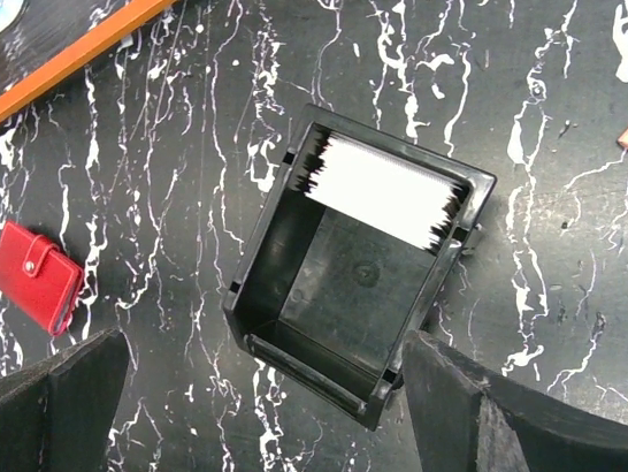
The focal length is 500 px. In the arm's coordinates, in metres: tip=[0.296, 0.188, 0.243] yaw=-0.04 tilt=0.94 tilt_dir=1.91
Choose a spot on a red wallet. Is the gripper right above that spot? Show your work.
Red wallet: at (33, 273)
Where the gripper would land: (417, 299)
Gap right in the picture ~ -0.366 m
Gap up in the picture ~ 0.020 m
Picture right, in the arm's axes = (cos(yaw), sin(yaw)) = (cos(-0.04), sin(-0.04)) = (0.999, -0.040)
Picture up, in the arm's axes = (-sin(yaw), cos(yaw)) = (0.040, 0.999)
Move = gap right * picture right + gap up * picture up = -0.366 * (0.999, -0.040) + 0.020 * (0.040, 0.999) = (-0.365, 0.035) m
Goal = tip + move = (0.296, 0.188) + (-0.365, 0.035) = (-0.069, 0.223) m
Length of the move = sqrt((-0.365)**2 + 0.035**2) = 0.367 m
Lined up (within 0.02 m)? 0.367 >= 0.02, so no
